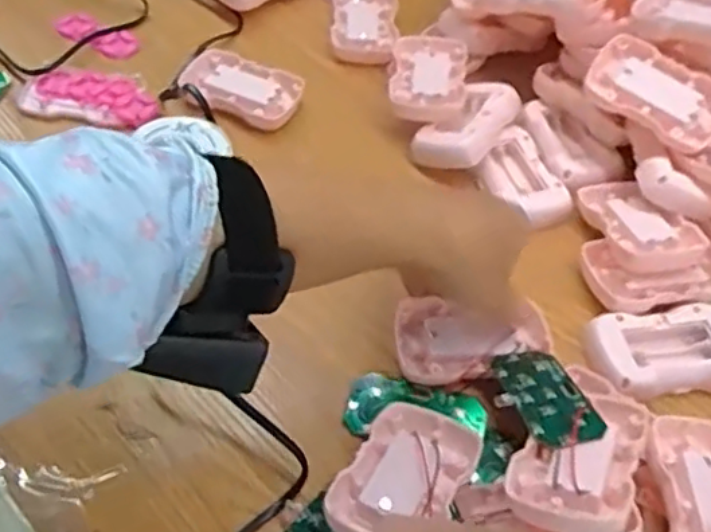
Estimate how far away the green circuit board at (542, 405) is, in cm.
40.1
